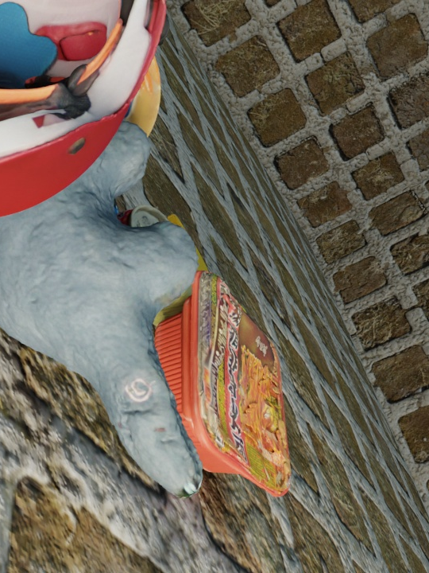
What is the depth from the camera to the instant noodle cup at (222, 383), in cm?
66.1
